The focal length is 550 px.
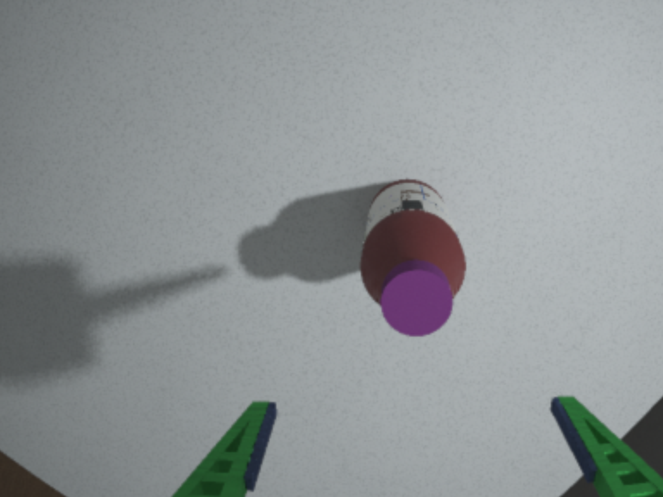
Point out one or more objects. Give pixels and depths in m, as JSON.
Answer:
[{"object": "bottle", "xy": [413, 257], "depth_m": 0.236}]

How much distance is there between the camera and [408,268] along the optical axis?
8.76 inches

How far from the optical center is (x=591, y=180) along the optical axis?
1.120ft

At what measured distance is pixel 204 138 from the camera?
362 mm

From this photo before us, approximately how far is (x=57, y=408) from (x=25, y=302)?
10.4cm

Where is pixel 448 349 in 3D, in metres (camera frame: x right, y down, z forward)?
(0.085, 0.074, 0.390)

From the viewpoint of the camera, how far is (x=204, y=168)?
369mm

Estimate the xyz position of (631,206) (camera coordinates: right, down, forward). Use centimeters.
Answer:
(20.8, -3.3, 34.3)

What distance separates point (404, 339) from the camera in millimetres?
391

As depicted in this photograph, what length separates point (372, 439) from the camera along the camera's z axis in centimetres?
42.0

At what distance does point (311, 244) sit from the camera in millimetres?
377

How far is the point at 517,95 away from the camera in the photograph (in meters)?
0.332

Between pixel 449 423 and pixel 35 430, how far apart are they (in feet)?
1.278
